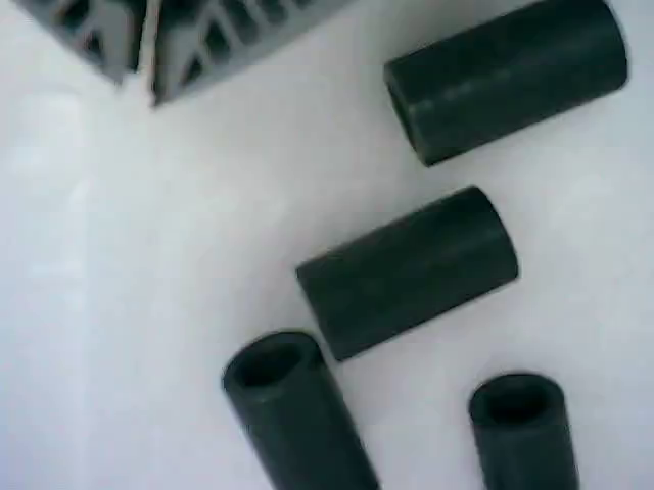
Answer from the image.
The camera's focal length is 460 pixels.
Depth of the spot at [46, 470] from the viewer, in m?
It's about 0.159 metres away.
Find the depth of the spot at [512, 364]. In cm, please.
It's 15.9 centimetres away.
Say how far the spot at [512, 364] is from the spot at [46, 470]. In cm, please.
Roughly 16.4 centimetres.
